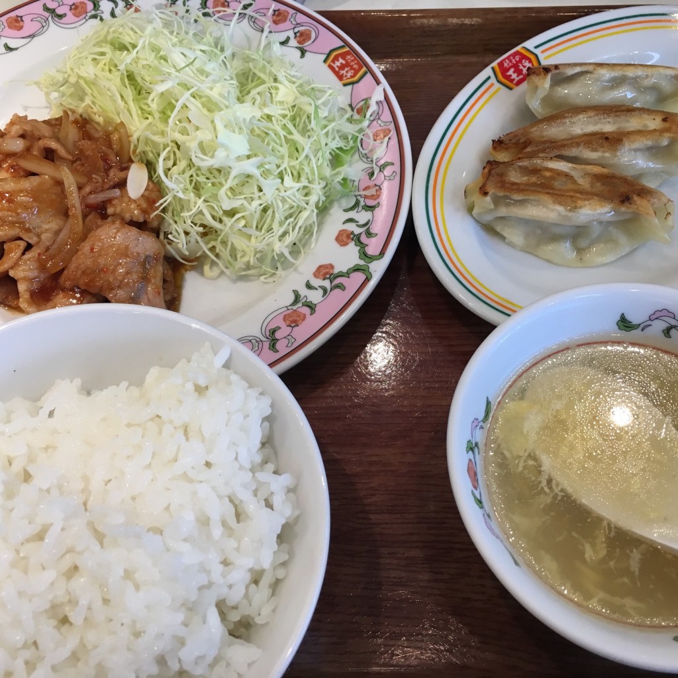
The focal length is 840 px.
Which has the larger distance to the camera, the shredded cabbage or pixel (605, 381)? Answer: The shredded cabbage
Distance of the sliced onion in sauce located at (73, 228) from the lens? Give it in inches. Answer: 14.2 inches
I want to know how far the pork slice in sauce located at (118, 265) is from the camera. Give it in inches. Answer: 13.6 inches
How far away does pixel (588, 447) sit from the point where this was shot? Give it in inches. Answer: 10.9 inches
